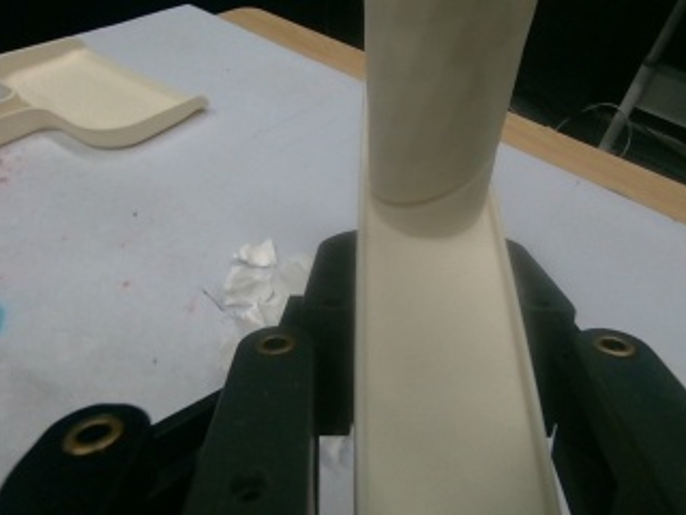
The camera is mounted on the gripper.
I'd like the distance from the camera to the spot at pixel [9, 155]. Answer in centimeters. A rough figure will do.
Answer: 36
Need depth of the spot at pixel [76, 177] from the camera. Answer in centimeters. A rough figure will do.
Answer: 35
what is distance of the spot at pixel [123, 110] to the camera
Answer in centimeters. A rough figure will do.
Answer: 41
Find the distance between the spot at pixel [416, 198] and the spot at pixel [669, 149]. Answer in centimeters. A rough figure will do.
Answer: 179
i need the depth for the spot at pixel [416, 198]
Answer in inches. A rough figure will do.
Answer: 4
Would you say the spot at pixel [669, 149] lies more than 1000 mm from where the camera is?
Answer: Yes
